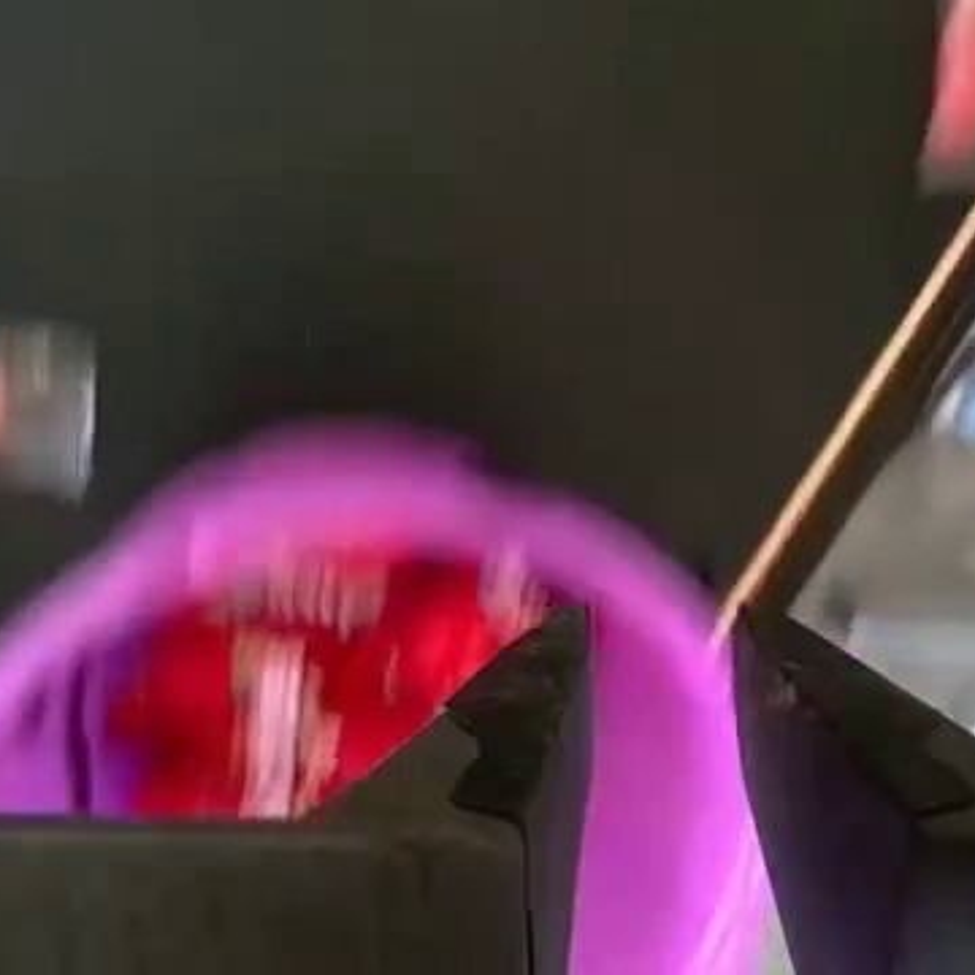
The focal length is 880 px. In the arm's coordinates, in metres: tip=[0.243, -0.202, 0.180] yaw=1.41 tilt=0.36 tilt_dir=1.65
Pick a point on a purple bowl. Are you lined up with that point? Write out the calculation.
Purple bowl: pixel (304, 529)
Where the gripper would land: (533, 516)
Gap right in the image: about -0.041 m
Gap up in the image: about 0.002 m
Image right, in the arm's axes = (cos(yaw), sin(yaw)) = (cos(1.41), sin(1.41)) = (0.160, 0.987)
Image up, in the arm's axes = (-sin(yaw), cos(yaw)) = (-0.987, 0.160)
Move = gap right * image right + gap up * image up = -0.041 * (0.160, 0.987) + 0.002 * (-0.987, 0.160) = (-0.009, -0.040) m
New position = tip + move = (0.243, -0.202) + (-0.009, -0.040) = (0.234, -0.242) m
Length of the move = sqrt((-0.009)^2 + (-0.040)^2) = 0.041 m
Lined up (within 0.02 m)? 0.041 >= 0.02, so no
